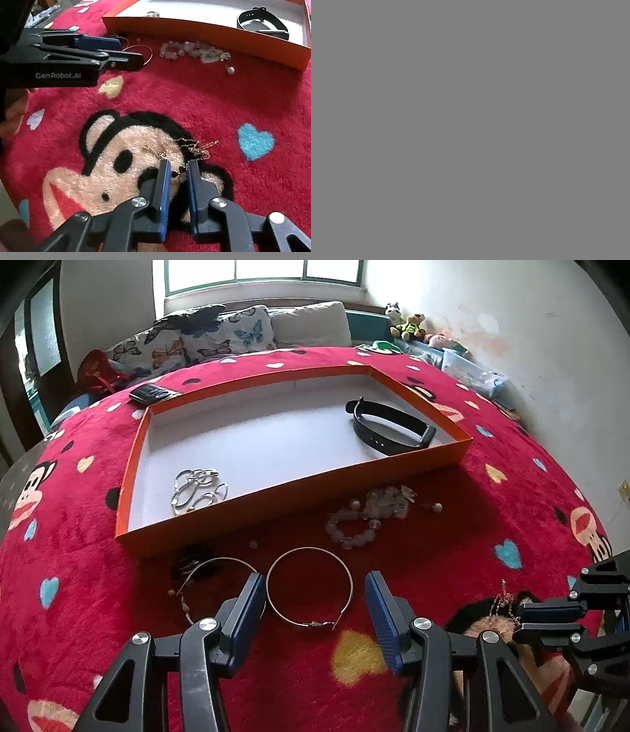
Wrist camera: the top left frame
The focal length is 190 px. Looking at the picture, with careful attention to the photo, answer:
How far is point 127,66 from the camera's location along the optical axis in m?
0.17

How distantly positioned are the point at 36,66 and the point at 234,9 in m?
0.29

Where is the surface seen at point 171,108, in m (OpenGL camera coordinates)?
(0.014, 0.015, -0.162)

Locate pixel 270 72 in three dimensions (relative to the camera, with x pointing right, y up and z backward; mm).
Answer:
(115, 53, -159)

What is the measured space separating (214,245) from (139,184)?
0.217 ft

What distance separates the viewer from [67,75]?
0.385 ft

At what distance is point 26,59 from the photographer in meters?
0.10

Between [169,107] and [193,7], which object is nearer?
[169,107]

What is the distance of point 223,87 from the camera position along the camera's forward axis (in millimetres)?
162

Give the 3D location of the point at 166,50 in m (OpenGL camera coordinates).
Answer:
(0.011, 0.088, -0.208)

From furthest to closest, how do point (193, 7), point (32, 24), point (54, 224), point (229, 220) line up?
point (32, 24), point (193, 7), point (54, 224), point (229, 220)

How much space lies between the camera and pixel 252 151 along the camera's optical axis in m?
0.12

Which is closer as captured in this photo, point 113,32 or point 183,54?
point 183,54

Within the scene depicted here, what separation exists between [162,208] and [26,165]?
165 mm

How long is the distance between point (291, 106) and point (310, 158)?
51mm

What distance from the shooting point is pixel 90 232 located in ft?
0.22

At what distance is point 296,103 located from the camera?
134mm

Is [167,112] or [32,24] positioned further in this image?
[32,24]

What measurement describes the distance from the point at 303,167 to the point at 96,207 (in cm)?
15.6

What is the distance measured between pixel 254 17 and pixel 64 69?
0.25 meters

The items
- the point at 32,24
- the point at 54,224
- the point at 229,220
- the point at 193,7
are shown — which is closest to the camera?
the point at 229,220

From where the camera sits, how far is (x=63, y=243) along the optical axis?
0.06 meters

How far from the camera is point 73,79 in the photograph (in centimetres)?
12.1
